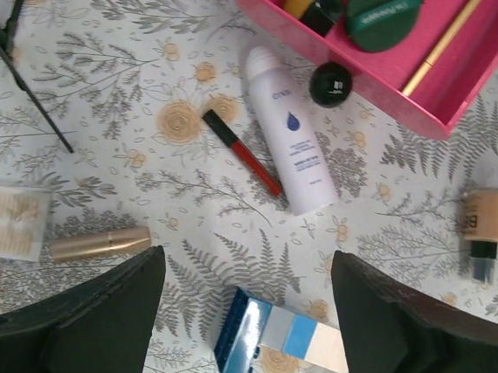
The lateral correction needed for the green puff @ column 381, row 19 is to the right.
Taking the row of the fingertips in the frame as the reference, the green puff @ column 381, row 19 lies above it.
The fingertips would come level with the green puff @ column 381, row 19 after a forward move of 18.4 cm.
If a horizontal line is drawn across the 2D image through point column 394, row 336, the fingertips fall above it.
